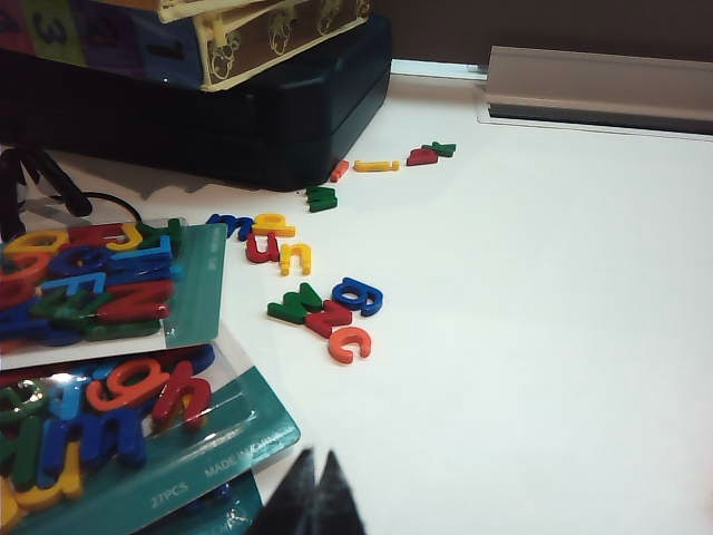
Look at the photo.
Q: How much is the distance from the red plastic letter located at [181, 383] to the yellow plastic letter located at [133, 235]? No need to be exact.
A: It comes to 12 cm.
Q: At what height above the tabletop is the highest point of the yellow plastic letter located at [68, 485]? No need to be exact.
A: It reaches 2 cm.
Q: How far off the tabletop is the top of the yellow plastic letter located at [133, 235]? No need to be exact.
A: It reaches 4 cm.
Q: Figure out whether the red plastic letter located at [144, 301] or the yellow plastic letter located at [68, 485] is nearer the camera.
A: Going with the yellow plastic letter.
